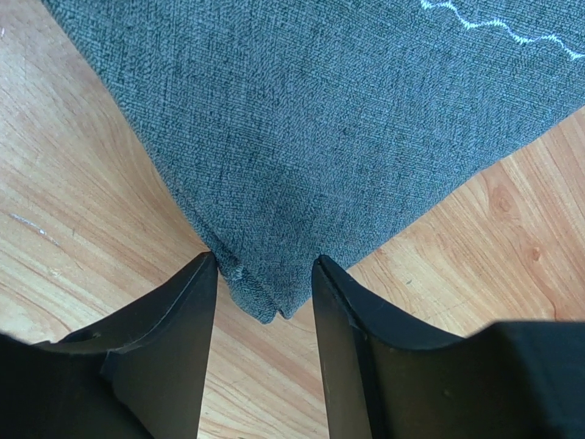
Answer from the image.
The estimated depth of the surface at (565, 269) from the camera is 0.25 m.
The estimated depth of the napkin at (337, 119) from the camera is 0.15 m.
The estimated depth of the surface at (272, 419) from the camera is 0.20 m.
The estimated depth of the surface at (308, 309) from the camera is 0.19 m.
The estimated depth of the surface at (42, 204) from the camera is 0.13 m.
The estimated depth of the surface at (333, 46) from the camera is 0.15 m.
